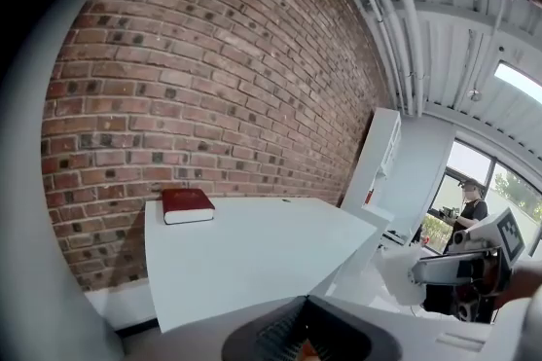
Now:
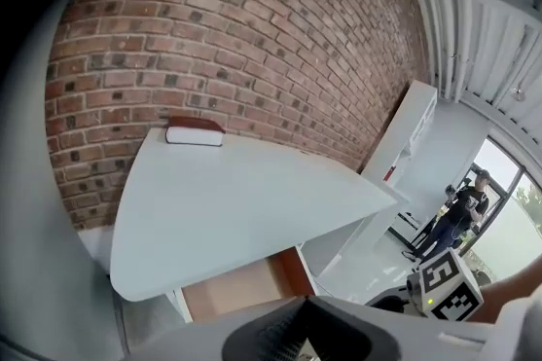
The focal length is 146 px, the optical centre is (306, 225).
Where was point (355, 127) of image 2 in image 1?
[329, 165]
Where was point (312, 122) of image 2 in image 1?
[289, 171]
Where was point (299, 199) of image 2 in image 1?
[284, 267]
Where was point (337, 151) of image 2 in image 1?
[316, 189]
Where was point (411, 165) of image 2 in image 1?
[388, 184]
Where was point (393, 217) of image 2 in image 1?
[379, 239]
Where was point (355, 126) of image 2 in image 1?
[329, 164]
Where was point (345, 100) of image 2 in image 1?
[316, 145]
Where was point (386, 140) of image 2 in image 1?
[360, 169]
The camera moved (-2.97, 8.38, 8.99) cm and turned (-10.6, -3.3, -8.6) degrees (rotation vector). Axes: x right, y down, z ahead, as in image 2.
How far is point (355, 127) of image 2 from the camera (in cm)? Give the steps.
Same point in image 1: (329, 165)
Lens distortion: too large to triangulate
Estimated depth ≈ 105.4 cm
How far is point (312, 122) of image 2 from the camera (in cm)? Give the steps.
Same point in image 1: (289, 171)
Lens distortion: too large to triangulate
Estimated depth ≈ 77.3 cm
